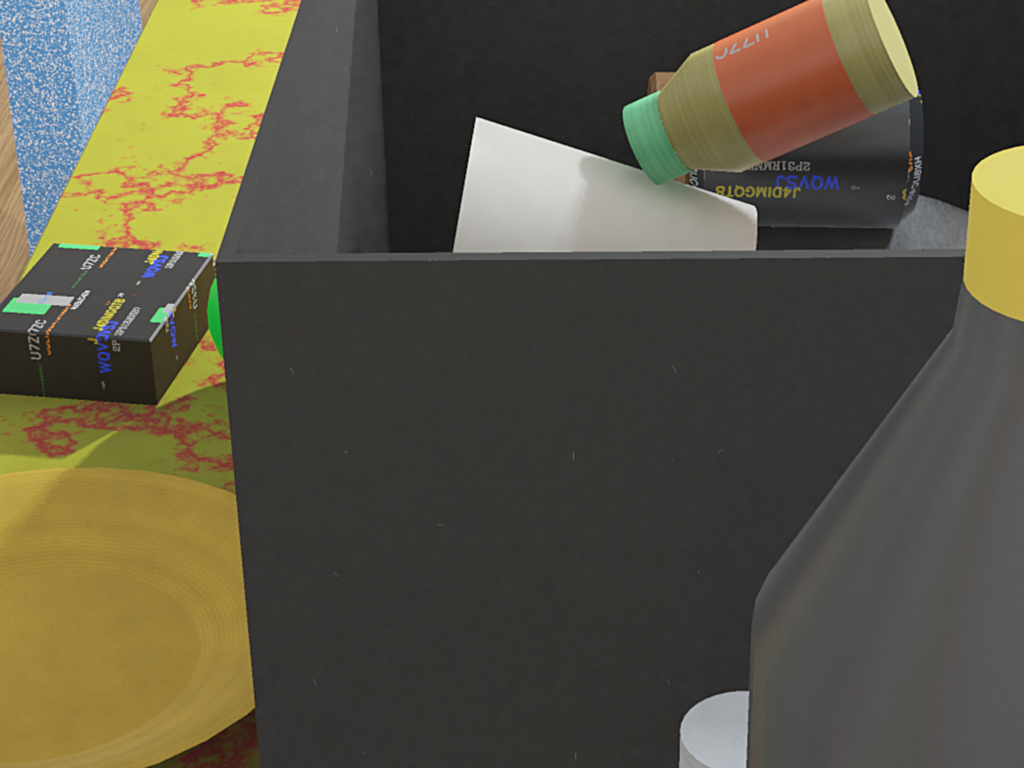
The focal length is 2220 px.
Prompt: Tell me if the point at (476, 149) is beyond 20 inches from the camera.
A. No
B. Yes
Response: B

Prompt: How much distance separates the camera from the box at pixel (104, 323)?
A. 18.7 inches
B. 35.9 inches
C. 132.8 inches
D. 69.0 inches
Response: B

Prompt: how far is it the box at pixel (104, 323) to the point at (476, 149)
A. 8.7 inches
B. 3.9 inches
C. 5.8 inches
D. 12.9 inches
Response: A

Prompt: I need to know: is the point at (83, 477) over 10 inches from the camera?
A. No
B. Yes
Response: B

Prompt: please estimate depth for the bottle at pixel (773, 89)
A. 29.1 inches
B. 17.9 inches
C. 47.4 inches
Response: A

